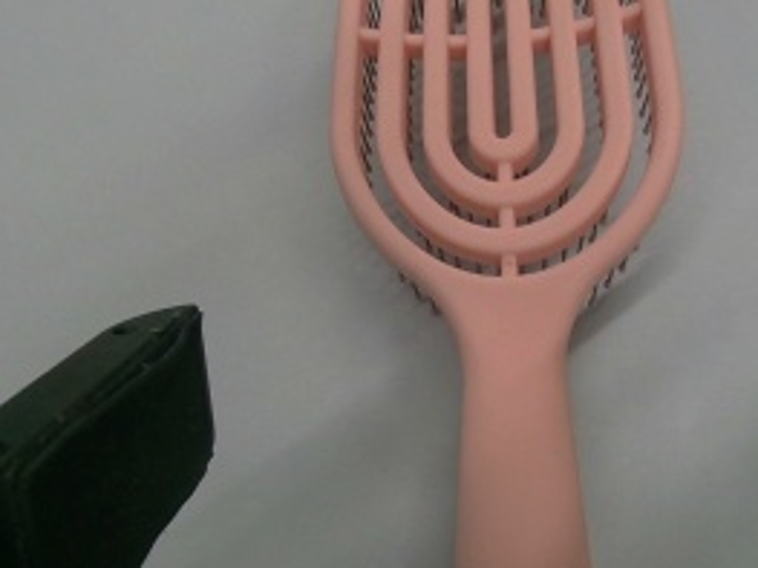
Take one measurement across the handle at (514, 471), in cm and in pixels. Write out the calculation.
Physical span ≈ 2.1 cm
Edge pixels: (459, 471), (577, 471)
Span in pixels = 577 - 459 = 118 px
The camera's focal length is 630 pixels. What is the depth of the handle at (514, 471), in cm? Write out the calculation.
Distance from the camera = focal length * physical span / span in pixels = 630 * 2.1 / 118 = 11.2 cm
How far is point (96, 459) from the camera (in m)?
0.07
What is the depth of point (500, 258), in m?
0.13
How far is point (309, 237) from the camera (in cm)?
15.8
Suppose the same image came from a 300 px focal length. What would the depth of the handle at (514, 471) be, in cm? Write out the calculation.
Distance from the camera = focal length * physical span / span in pixels = 300 * 2.1 / 118 = 5.3 cm
